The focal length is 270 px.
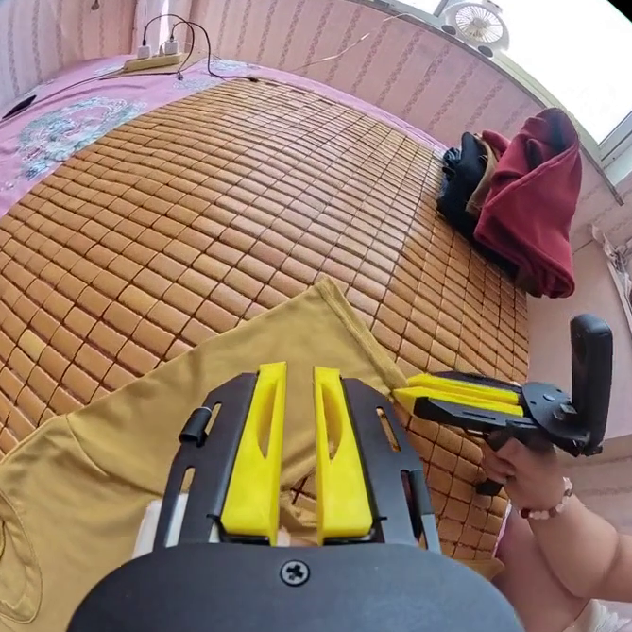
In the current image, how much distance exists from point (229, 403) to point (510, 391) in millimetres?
207

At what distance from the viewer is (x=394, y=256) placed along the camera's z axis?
12.04 inches

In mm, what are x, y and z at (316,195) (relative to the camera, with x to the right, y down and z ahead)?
(2, -153, 323)

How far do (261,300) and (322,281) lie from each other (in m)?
0.06

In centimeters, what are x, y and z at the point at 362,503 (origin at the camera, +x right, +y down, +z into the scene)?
(1.3, 4.8, 5.8)

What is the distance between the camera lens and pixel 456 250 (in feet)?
1.18

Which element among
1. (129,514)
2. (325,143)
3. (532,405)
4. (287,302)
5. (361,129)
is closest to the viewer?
(129,514)

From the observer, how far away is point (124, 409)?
0.15 metres

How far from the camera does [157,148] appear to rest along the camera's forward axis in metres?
0.30

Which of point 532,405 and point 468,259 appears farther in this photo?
point 468,259

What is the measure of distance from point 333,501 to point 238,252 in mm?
230

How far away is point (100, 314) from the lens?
0.18m

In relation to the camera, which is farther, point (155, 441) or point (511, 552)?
point (511, 552)

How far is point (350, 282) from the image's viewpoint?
10.44 inches

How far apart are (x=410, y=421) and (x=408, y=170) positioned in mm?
438

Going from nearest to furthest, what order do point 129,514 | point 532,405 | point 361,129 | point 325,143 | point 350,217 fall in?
point 129,514
point 532,405
point 350,217
point 325,143
point 361,129

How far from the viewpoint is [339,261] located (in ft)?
0.91

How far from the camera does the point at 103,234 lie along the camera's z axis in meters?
0.21

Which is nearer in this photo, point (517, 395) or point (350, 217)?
point (517, 395)

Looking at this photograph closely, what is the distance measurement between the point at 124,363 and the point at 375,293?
235mm

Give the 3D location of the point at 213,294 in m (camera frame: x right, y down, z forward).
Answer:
(-0.086, -0.020, 0.217)

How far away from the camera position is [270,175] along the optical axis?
12.62 inches

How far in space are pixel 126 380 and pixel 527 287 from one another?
0.55 metres
